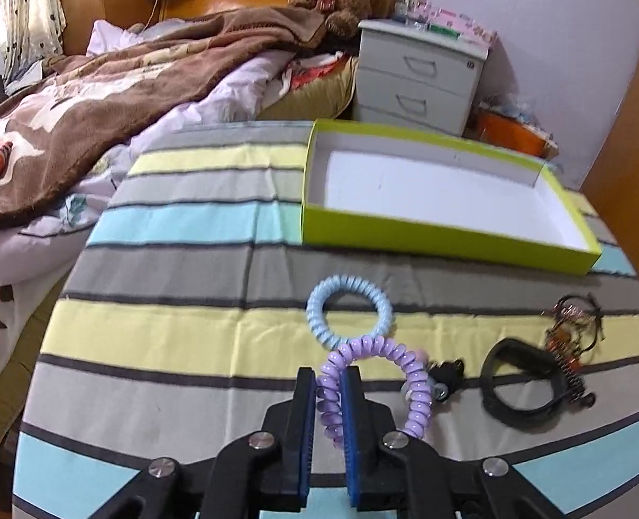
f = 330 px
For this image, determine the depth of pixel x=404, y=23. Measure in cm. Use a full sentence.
In this image, the depth of pixel x=404, y=23 is roughly 90.7 cm.
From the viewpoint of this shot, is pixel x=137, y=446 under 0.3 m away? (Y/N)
Y
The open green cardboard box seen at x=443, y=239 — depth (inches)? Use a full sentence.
From the viewpoint of this photo, the open green cardboard box seen at x=443, y=239 is 8.7 in away.
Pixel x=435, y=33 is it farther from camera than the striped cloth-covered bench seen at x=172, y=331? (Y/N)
Y
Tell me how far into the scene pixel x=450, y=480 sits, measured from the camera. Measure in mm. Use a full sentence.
The z-distance from the camera to pixel x=450, y=480 is 57 mm.
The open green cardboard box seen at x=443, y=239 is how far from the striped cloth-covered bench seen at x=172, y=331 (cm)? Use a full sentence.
Measured in 3D, the distance from the striped cloth-covered bench seen at x=172, y=331 to the open green cardboard box seen at x=443, y=239 is 19.1 cm.
